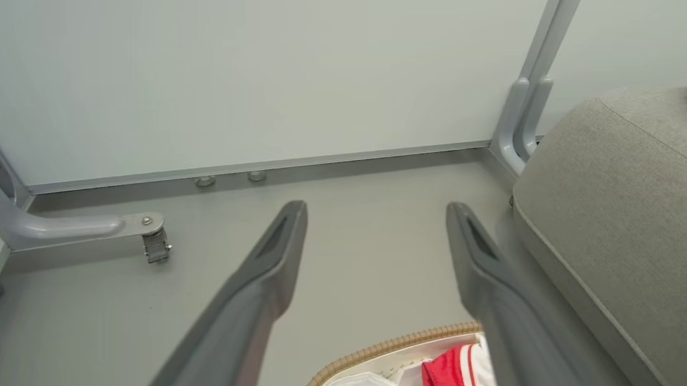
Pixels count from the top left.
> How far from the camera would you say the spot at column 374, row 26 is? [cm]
55.9 centimetres
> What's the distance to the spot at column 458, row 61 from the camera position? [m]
0.636 metres
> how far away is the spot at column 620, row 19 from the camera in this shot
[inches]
25.9 inches
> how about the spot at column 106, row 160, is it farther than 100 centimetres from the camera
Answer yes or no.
No
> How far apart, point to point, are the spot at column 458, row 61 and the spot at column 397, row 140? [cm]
19.0 centimetres
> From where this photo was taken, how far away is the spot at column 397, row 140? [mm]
722 millimetres
